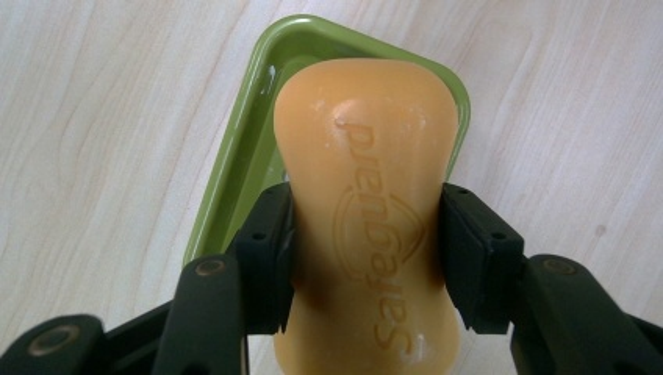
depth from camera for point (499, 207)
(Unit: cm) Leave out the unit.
17.9
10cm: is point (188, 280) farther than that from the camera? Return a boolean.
false
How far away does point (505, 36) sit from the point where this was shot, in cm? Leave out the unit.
17.3
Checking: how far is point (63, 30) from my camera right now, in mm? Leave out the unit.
161
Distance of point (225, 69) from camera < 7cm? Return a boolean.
false
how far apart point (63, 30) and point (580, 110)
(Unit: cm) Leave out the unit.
26.3
